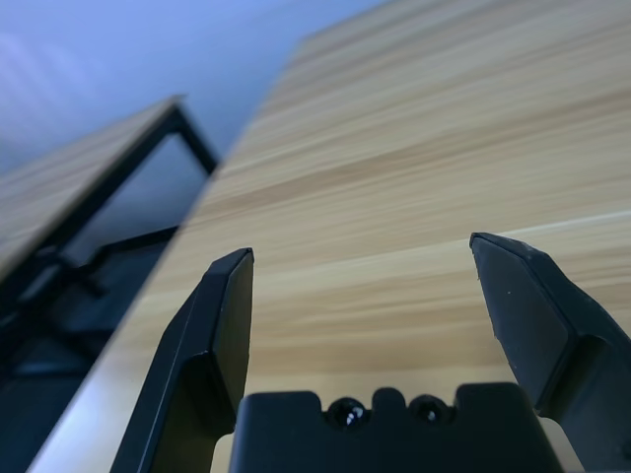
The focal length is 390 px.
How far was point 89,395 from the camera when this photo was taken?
28.2cm

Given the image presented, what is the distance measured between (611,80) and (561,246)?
0.177 metres

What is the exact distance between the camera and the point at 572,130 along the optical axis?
0.900 feet

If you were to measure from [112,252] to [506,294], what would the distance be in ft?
7.757

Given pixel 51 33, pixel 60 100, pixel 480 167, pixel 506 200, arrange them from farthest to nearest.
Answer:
1. pixel 60 100
2. pixel 51 33
3. pixel 480 167
4. pixel 506 200

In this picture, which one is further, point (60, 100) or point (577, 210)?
point (60, 100)

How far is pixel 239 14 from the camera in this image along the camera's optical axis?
1087 mm

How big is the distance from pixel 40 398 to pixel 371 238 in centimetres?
184.7

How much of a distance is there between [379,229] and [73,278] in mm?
2183

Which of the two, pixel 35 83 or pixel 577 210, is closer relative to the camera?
pixel 577 210

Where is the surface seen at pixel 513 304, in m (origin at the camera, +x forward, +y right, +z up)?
(0.097, 0.049, -0.017)

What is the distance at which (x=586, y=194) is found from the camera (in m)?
0.229

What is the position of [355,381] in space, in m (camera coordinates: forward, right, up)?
(0.206, 0.020, -0.077)

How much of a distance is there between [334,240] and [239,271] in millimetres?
198

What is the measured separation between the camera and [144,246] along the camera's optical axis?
207.9 centimetres

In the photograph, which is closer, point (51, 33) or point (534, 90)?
point (534, 90)

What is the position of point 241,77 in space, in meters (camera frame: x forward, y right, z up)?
(1.220, -0.242, 0.504)

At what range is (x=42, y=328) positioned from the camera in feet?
4.630

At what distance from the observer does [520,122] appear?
30.9 cm

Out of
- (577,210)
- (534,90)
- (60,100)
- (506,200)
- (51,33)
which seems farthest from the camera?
(60,100)

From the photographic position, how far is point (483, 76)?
1.277 feet

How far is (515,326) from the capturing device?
0.096m

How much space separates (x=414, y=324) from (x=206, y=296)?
0.498 feet
